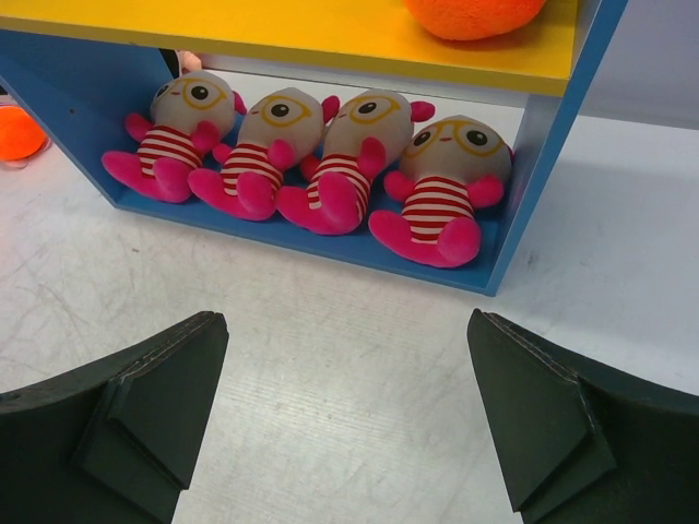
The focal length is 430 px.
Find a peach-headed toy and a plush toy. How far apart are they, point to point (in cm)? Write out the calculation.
Peach-headed toy: at (282, 128), depth ≈ 49.5 cm
Plush toy: at (457, 163), depth ≈ 45.1 cm
Difference in the image plane ≈ 19.7 cm
Depth difference = 49.5 − 45.1 = 4.4 cm
Total distance = √(difference in the image plane² + depth difference²) = √(19.7² + 4.4²) = 20.2 cm
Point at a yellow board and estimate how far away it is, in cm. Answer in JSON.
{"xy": [357, 35], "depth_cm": 27.2}
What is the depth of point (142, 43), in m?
0.31
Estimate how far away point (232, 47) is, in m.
0.29
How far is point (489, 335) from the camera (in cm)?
12.9
